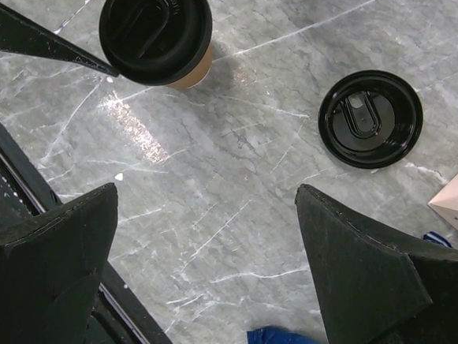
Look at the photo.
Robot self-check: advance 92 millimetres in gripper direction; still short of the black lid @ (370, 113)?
Yes

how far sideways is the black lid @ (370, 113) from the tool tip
Right 150 millimetres

